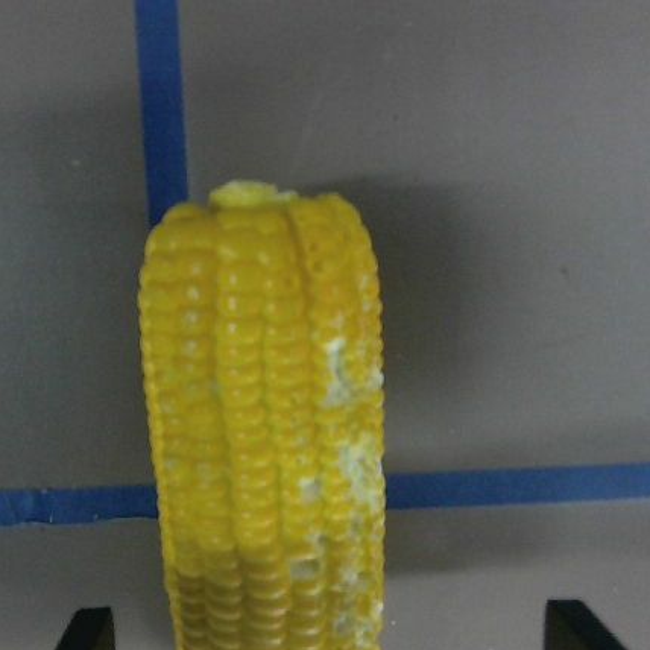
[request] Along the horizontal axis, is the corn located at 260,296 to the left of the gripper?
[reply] Yes
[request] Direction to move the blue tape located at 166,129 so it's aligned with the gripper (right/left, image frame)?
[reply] Right
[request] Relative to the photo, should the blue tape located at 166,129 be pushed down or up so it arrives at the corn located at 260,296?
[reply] Down
